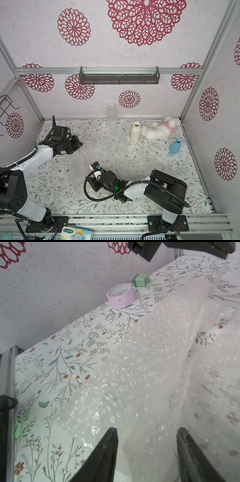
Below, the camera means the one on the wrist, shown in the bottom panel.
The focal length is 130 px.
depth reading for the pink round tin at (120, 296) (m) = 0.397
depth reading for the green block at (140, 280) (m) = 0.454
depth reading for the point at (57, 435) (m) = 0.234
